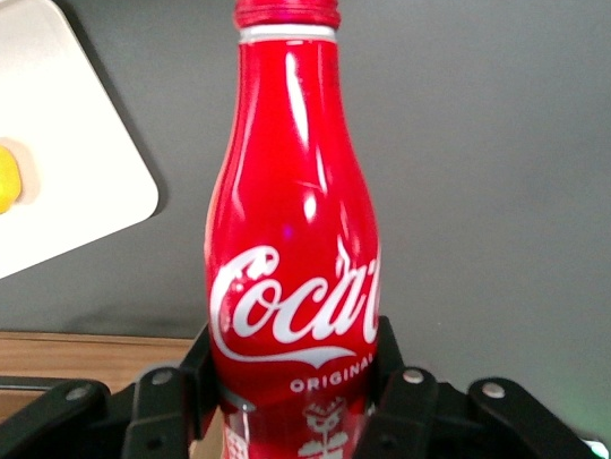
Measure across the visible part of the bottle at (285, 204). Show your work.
True span ≈ 4.3 cm
Edges: (211, 204), (371, 204)
Apparent span = 371 - 211 = 160 px
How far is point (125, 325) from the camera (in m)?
0.563
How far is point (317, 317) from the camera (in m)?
0.109
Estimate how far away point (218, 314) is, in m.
0.113
